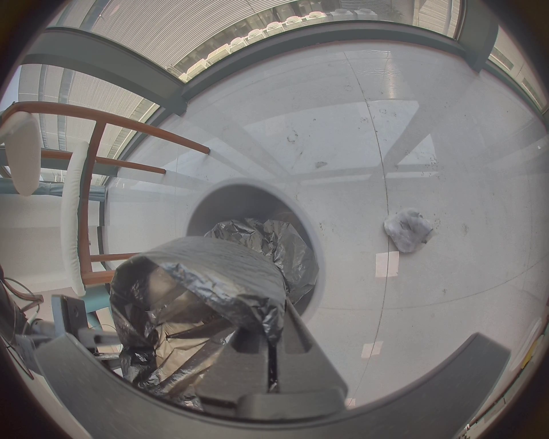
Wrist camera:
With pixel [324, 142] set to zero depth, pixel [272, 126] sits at 5.7 cm.
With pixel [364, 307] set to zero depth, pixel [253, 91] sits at 12.1 cm.
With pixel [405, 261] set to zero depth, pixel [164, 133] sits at 4.8 cm.
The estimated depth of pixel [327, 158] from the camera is 35.4 cm.
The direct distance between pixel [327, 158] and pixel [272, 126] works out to 20.2 cm.
